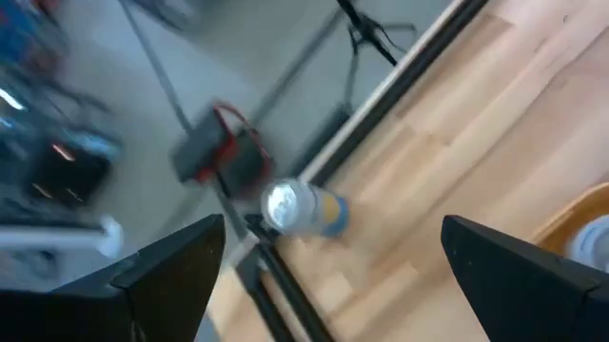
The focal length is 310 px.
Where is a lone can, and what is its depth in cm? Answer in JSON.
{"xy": [304, 209], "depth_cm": 35.1}
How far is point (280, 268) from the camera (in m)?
0.469
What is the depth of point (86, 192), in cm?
285.1
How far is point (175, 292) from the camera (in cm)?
7.4
